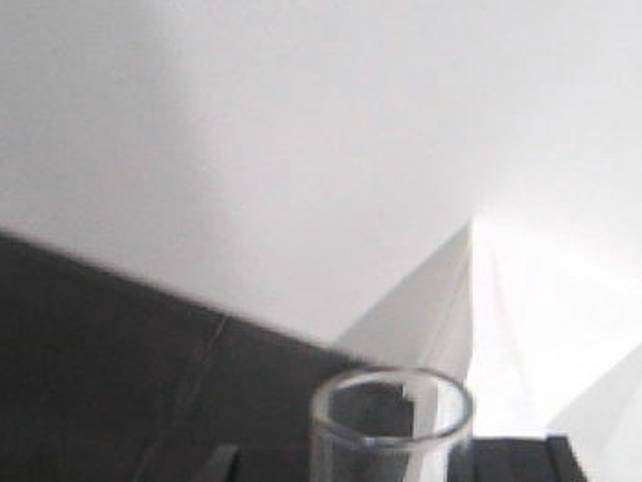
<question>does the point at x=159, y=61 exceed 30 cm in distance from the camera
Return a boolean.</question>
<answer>True</answer>
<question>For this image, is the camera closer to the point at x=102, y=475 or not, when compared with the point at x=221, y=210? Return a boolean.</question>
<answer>True</answer>
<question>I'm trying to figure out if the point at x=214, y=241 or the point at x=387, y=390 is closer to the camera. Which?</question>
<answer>The point at x=387, y=390.</answer>
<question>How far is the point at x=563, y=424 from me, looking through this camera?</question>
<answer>About 57.4 cm.</answer>
